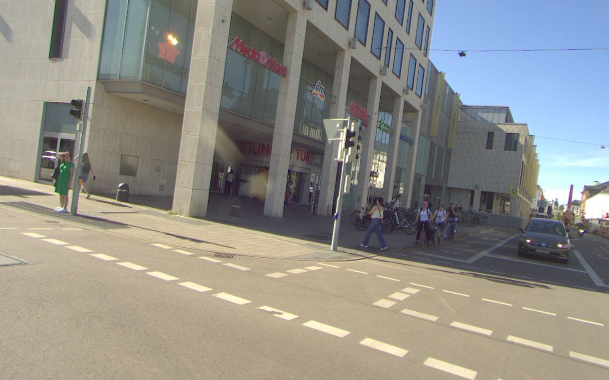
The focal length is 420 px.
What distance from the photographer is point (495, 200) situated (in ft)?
210

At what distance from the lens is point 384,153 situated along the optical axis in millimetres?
39493

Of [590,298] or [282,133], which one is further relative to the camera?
[282,133]

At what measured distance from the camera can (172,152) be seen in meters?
21.5

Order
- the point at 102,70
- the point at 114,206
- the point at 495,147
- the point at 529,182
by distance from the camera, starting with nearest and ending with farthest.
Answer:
the point at 114,206, the point at 102,70, the point at 495,147, the point at 529,182

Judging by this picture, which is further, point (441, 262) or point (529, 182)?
point (529, 182)

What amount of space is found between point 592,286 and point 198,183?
12.4 m

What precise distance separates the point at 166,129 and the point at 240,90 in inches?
164

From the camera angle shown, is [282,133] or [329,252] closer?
[329,252]

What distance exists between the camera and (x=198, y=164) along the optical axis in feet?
48.5

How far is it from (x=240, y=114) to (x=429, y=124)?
35.8m

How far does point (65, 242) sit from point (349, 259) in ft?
21.2

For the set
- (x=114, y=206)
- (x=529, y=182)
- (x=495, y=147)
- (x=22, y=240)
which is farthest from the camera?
(x=529, y=182)

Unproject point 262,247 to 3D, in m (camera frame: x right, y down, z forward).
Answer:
(-1.08, 1.44, 10.84)

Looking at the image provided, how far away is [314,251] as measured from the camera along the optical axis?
37.0 feet

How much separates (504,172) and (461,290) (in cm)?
5787

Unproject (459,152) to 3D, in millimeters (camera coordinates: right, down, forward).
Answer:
(23695, -5479, 63312)

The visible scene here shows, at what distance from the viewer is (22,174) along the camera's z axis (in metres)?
19.2

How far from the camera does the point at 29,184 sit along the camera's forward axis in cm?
1862

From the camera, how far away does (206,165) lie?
49.6 ft

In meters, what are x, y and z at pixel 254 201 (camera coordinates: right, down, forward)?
(-3.61, 0.76, 30.00)

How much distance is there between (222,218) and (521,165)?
5484 cm

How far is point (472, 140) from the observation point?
205 feet
